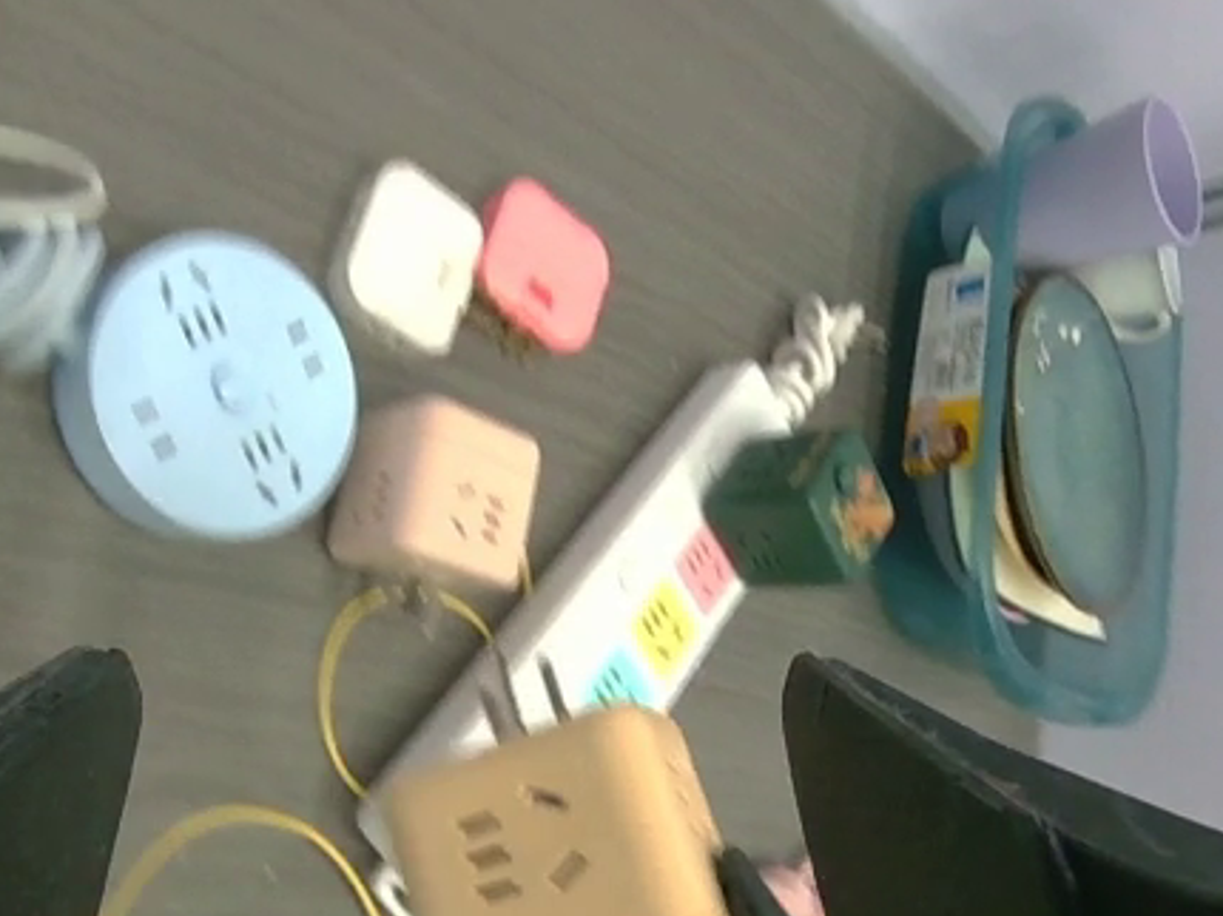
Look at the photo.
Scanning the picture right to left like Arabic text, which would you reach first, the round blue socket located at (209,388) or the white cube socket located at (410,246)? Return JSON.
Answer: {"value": "the white cube socket"}
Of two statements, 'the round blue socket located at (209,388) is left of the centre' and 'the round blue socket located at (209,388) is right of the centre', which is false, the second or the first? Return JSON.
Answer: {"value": "the second"}
